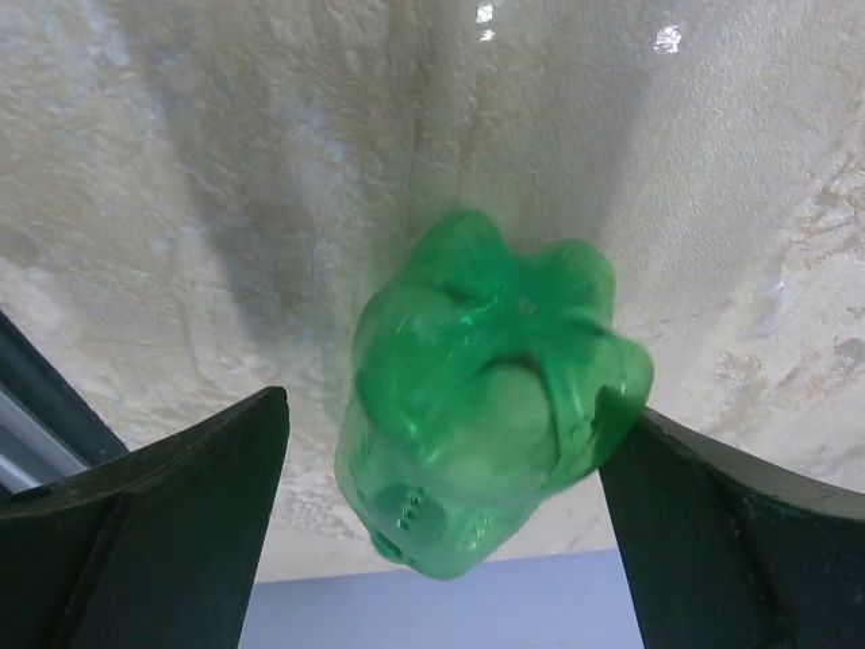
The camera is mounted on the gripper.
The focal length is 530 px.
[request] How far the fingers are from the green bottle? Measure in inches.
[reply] 1.9in.
